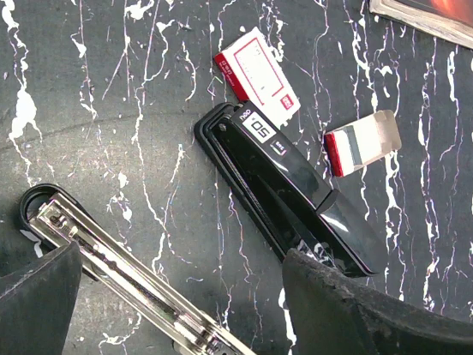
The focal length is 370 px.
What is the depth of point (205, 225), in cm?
26.4
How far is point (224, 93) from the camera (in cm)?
26.9
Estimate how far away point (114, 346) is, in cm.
23.7
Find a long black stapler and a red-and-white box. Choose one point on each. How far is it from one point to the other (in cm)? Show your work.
Long black stapler: pixel (303, 212), depth ≈ 24.2 cm
Red-and-white box: pixel (250, 68), depth ≈ 26.5 cm
Offset across the image ≈ 10.7 cm
Depth offset = 26.5 - 24.2 = 2.3 cm
Straight-line distance = sqrt(offset across the image^2 + depth offset^2) = sqrt(10.7^2 + 2.3^2) = 10.9 cm
